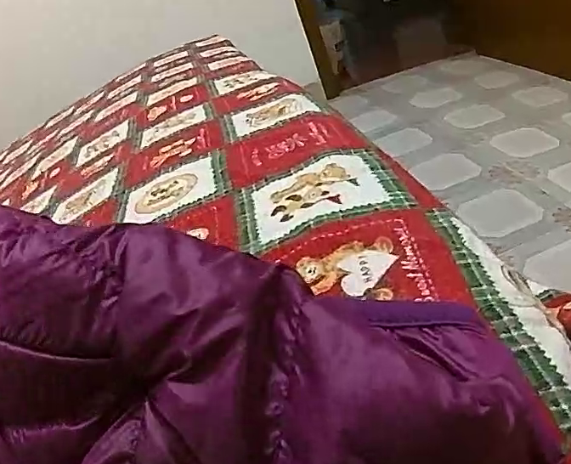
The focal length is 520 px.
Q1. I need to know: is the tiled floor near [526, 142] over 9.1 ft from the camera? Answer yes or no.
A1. No

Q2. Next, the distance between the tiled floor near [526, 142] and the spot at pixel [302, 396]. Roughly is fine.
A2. ~5 ft

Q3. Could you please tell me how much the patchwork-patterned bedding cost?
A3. I can't tell what the bedding cost from the photo.

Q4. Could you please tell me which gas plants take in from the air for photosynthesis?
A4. Plants take in carbon dioxide for photosynthesis.

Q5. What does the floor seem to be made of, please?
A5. The floor seems to be made of patterned tiles, possibly ceramic.

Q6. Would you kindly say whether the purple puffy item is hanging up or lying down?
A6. It is lying down, spread over the surface in the foreground.

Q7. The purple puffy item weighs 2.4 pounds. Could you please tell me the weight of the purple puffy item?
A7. The purple puffy item weighs 2.4 pounds.

